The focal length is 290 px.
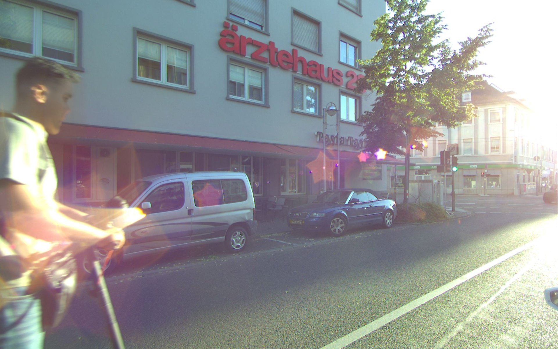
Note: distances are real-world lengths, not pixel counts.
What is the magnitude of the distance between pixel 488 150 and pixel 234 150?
3931 centimetres

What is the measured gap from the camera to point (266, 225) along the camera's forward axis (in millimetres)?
9714

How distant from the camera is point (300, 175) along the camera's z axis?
14203mm

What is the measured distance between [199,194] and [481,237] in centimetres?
747

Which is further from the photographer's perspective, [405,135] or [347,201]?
[405,135]

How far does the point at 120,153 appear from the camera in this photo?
13438mm

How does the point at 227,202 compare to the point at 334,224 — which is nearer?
the point at 227,202

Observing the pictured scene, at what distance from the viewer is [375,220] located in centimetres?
962

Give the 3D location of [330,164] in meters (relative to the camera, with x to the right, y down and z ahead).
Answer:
(2.67, -0.62, 15.41)

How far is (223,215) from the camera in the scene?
6114 millimetres

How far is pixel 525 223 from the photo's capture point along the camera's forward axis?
10.0m

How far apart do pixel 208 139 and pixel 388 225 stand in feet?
22.7

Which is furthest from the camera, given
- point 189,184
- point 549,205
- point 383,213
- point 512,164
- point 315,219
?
point 512,164

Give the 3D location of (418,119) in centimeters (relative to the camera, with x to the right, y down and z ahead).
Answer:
(602, -241, 1256)

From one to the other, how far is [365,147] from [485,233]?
665 centimetres

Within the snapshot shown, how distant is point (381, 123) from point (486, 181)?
3222cm

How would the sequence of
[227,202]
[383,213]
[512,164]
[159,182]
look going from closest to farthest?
[159,182], [227,202], [383,213], [512,164]

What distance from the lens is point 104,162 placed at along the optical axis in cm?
891

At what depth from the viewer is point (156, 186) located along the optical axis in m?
5.38

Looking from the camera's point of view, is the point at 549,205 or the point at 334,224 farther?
the point at 549,205

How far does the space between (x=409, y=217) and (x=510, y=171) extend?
33.8 meters

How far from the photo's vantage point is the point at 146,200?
509 cm

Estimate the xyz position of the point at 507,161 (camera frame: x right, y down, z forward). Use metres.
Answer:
(27.90, -1.83, 35.26)
